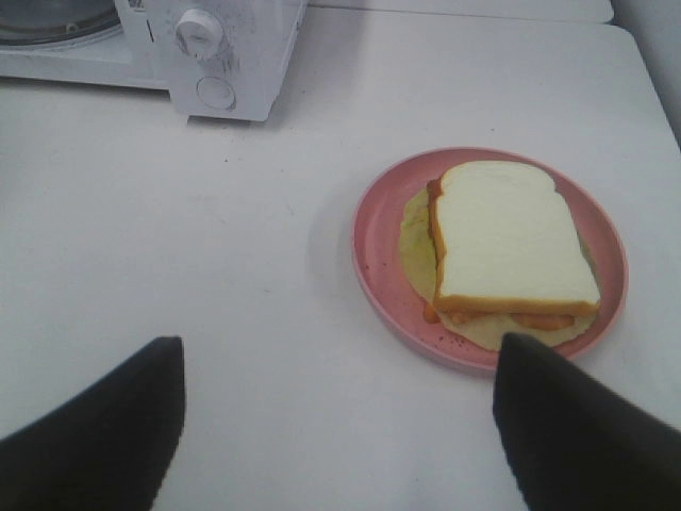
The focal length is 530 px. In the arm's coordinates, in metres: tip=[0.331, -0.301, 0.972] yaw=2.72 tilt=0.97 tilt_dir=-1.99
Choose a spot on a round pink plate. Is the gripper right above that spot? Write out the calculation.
Round pink plate: pixel (380, 256)
Where the gripper would land: below the image
Error right in the image ≈ 0.039 m
Error up in the image ≈ 0.189 m
Image right, in the arm's axes = (cos(yaw), sin(yaw)) = (cos(2.72), sin(2.72)) = (-0.912, 0.409)
Image up, in the arm's axes = (-sin(yaw), cos(yaw)) = (-0.409, -0.912)
Move = error right × image right + error up × image up = 0.039 × (-0.912, 0.409) + 0.189 × (-0.409, -0.912) = (-0.113, -0.156) m
Target = tip + move = (0.331, -0.301) + (-0.113, -0.156) = (0.218, -0.457) m
Distance to move = √((-0.113)² + (-0.156)²) = 0.193 m
Lined up (within 0.02 m)? 0.193 ≥ 0.02, so no
